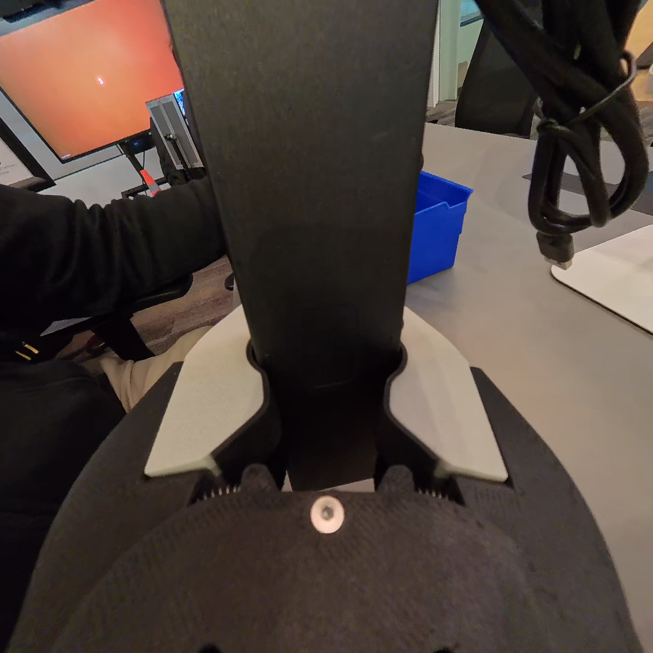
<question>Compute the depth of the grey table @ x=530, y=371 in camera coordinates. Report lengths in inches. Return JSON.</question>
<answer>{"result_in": 9.8}</answer>
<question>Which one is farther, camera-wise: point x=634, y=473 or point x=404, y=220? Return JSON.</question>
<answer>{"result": "point x=634, y=473"}</answer>
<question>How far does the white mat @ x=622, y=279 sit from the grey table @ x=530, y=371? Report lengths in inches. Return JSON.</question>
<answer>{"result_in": 6.3}</answer>
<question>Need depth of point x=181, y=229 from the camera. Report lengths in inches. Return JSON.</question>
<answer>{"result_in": 15.2}</answer>
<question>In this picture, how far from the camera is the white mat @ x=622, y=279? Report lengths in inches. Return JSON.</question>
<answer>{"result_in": 11.3}</answer>
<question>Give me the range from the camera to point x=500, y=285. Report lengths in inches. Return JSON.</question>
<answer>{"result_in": 13.1}</answer>
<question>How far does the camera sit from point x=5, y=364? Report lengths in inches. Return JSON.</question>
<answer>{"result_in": 10.0}</answer>
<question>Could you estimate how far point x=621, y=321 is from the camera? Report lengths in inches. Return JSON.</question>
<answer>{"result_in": 10.2}</answer>
